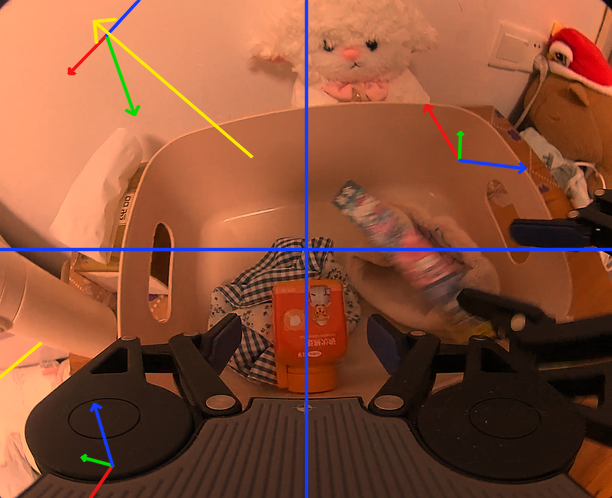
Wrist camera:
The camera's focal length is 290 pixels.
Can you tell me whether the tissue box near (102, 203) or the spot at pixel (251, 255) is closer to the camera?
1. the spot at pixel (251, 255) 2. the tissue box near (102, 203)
2
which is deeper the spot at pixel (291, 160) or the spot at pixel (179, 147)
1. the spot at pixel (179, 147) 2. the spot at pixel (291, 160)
2
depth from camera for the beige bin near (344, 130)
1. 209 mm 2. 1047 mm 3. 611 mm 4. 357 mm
1
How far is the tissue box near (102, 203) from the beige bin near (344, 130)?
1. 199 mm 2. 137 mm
1
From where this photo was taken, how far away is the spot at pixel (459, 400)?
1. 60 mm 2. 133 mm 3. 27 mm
1
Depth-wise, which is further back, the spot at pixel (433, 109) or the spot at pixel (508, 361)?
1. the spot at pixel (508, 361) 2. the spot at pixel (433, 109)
2
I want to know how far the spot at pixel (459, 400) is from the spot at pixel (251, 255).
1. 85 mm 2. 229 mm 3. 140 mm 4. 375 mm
2
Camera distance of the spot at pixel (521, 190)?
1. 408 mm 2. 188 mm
2
